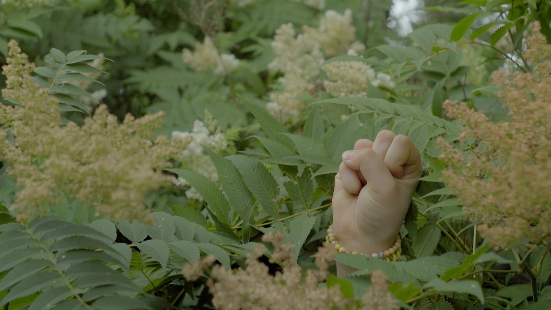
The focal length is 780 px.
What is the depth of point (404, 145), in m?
0.519
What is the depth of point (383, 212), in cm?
51.9
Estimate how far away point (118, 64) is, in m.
1.330
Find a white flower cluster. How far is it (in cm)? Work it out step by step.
Pixel: (307, 59)
Edge pixels: (268, 111), (346, 10)
Size in the image = sqrt((346 - 268)**2 + (111 - 10)**2) = 128 px
Actual size ~ 17.0 cm
Depth = focal length * actual size / size in the image = 780 * 17.0 / 128 = 103.6 cm
